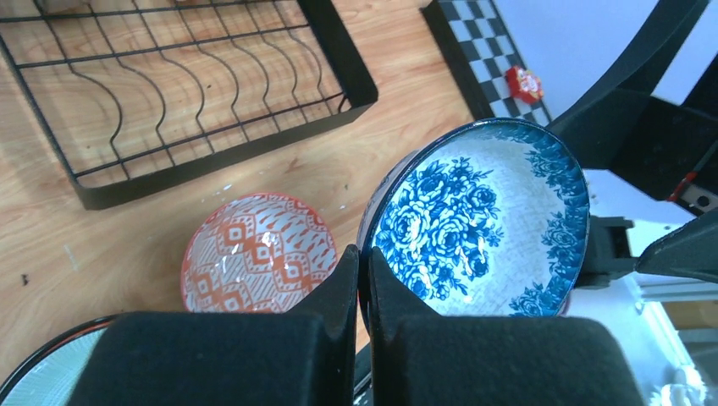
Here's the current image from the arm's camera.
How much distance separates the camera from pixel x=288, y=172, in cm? 39 centimetres
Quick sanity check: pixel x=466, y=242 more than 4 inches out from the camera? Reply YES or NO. YES
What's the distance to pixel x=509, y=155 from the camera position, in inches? 6 inches
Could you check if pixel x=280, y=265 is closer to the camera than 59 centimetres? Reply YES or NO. YES
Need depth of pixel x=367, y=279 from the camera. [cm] 11 centimetres
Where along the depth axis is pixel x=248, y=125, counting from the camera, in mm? 379 millimetres
